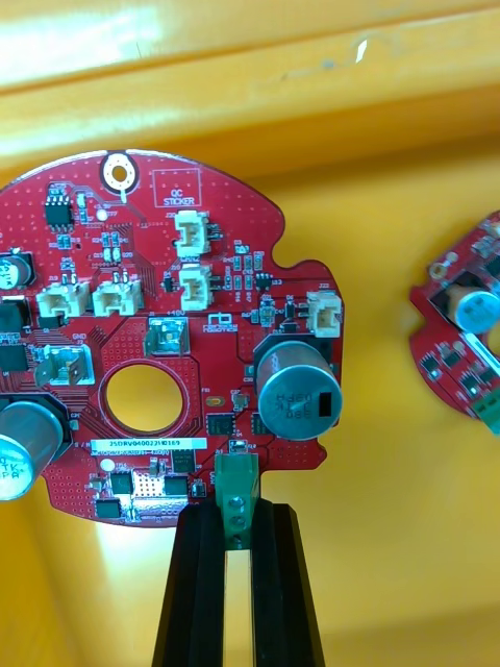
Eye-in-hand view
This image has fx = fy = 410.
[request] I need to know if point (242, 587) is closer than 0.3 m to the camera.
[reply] Yes.
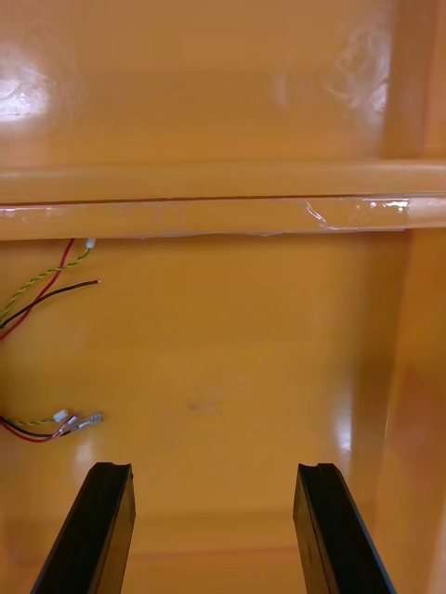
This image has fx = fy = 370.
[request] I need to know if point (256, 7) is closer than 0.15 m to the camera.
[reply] No.
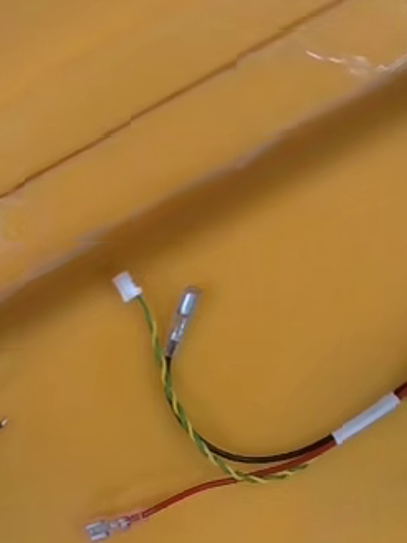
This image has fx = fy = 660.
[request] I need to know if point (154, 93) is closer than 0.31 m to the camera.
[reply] Yes.
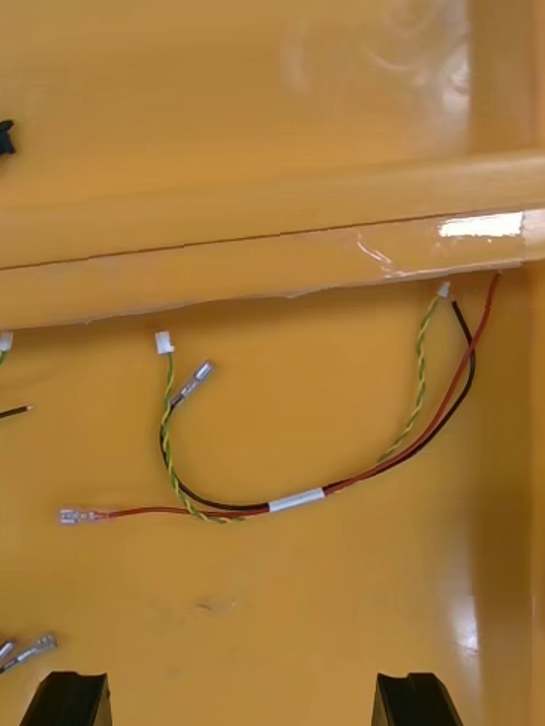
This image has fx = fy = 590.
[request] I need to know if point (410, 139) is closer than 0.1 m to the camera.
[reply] No.
